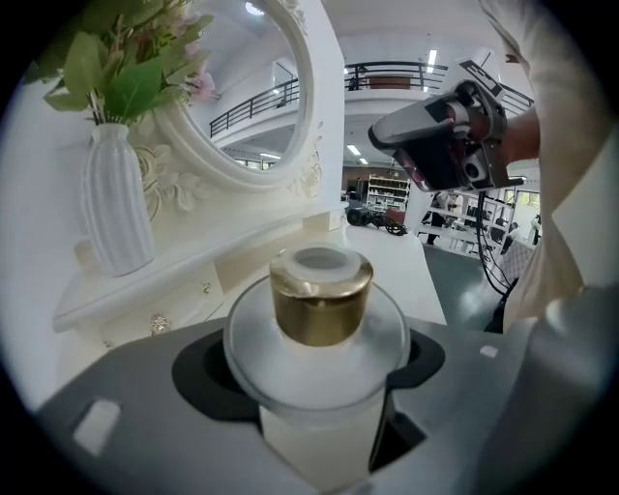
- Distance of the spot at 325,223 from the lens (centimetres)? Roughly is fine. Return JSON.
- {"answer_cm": 49}
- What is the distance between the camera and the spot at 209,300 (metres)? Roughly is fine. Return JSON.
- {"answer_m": 0.15}
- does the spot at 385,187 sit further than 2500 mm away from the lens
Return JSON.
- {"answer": true}
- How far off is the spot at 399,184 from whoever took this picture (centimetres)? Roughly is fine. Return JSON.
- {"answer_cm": 554}
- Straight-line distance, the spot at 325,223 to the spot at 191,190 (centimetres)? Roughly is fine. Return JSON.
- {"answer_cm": 38}
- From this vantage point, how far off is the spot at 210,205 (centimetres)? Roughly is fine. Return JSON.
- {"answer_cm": 23}
